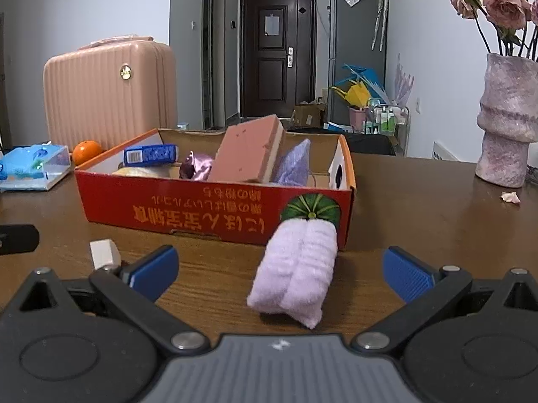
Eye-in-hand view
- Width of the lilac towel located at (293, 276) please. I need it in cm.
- Somewhere near 5.3 cm.
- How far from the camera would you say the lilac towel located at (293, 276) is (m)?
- It's 0.214 m away.
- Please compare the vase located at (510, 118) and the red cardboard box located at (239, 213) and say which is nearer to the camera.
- The red cardboard box is closer.
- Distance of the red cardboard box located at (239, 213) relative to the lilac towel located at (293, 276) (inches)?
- It's about 4.4 in.
